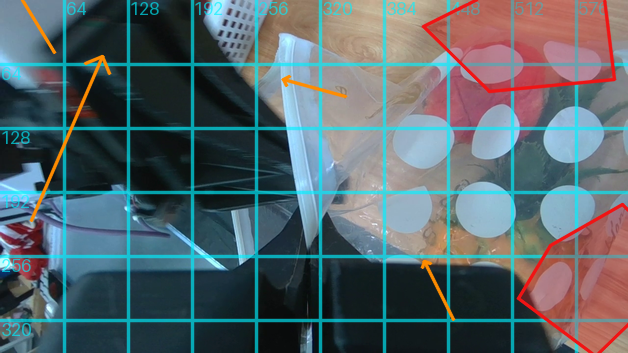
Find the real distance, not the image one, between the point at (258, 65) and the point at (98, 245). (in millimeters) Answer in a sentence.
The actual distance between the point at (258, 65) and the point at (98, 245) is close to 520 millimeters.

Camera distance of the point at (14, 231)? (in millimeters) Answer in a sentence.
The distance between the lens and the point at (14, 231) is 730 millimeters.

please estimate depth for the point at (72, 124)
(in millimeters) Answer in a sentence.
The point at (72, 124) is at a depth of 118 millimeters.

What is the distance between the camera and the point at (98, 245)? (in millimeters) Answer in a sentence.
Looking through the camera, the point at (98, 245) is about 627 millimeters away.

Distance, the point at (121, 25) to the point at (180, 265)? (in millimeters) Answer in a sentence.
The distance separating the point at (121, 25) and the point at (180, 265) is roughly 465 millimeters.

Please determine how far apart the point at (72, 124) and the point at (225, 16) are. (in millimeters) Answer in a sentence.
The segment joining the point at (72, 124) and the point at (225, 16) has a length of 205 millimeters.

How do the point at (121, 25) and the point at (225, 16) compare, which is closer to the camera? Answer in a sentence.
Depth-wise, of the point at (121, 25) and the point at (225, 16), the nearer is the point at (121, 25).

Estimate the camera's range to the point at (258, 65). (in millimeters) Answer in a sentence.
In camera coordinates, the point at (258, 65) has a depth of 369 millimeters.

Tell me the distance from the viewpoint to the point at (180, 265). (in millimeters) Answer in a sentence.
Looking through the camera, the point at (180, 265) is about 500 millimeters away.

